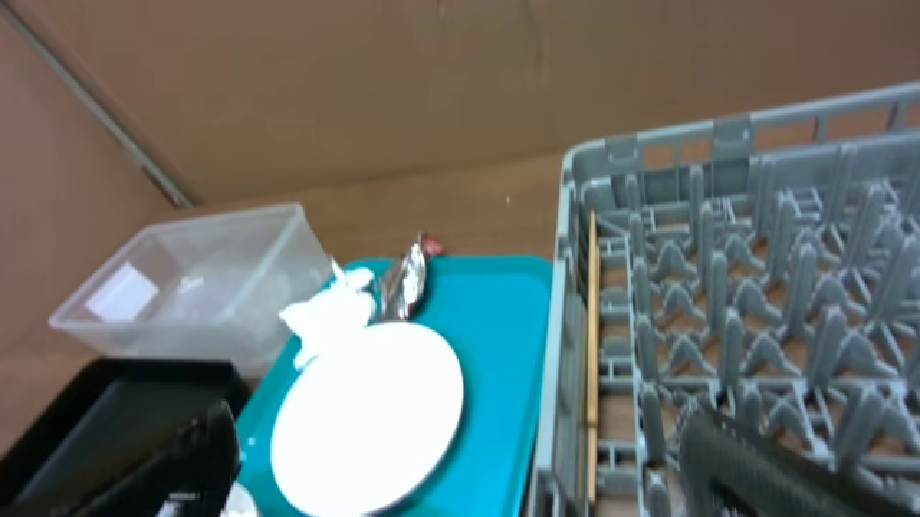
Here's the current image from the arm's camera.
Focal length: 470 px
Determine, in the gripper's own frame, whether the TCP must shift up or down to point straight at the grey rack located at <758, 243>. down
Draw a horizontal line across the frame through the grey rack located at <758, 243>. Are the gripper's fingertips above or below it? below
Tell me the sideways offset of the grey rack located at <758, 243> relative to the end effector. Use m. right by 0.269 meters
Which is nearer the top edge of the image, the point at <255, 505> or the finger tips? the finger tips
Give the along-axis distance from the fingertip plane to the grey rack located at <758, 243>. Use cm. 31.3 centimeters
